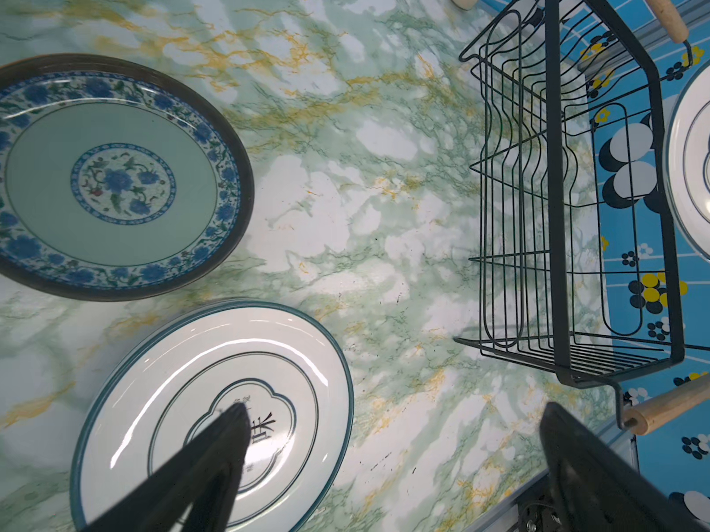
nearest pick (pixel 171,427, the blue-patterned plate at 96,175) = blue-patterned plate at 96,175
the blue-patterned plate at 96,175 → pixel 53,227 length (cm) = 3.8
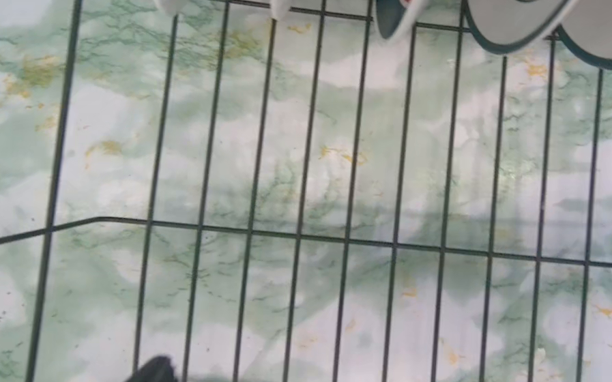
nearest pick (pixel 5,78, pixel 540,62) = pixel 540,62
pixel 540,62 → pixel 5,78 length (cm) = 31.5
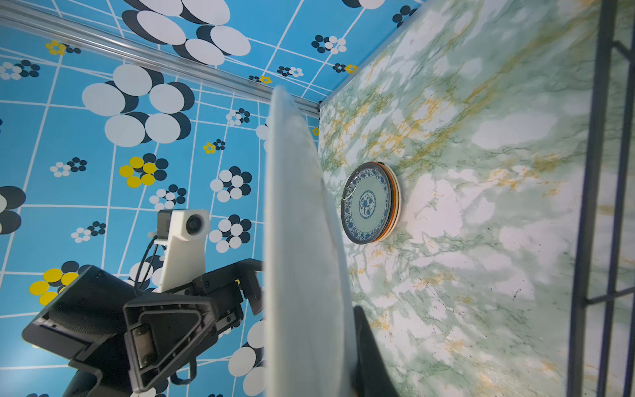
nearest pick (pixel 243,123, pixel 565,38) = pixel 565,38
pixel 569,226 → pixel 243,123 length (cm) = 73.3
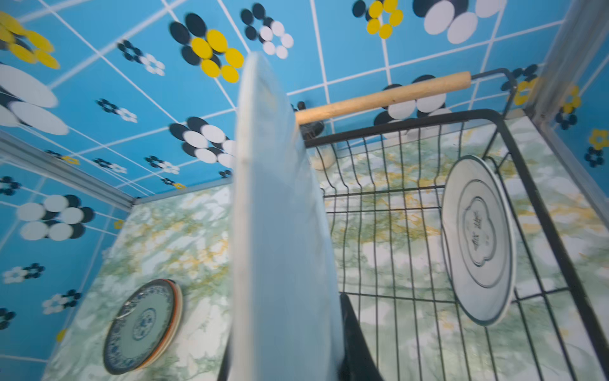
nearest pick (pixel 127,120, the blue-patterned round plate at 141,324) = blue-patterned round plate at 141,324
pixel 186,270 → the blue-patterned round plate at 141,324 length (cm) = 11.0
